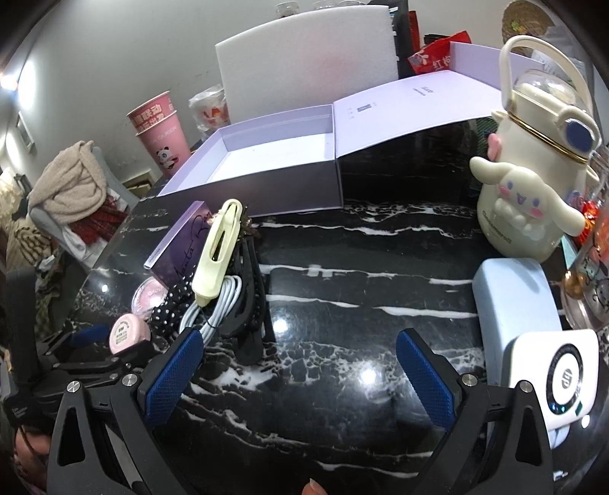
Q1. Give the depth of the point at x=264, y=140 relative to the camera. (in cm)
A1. 39.6 centimetres

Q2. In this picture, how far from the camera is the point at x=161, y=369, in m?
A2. 0.072 metres

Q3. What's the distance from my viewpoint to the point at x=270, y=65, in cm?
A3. 31.8 centimetres

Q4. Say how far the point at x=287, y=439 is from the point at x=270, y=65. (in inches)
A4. 20.2 inches

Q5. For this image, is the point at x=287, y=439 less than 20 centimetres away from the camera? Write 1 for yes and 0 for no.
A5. 1

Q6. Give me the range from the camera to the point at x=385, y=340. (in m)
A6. 0.148 metres

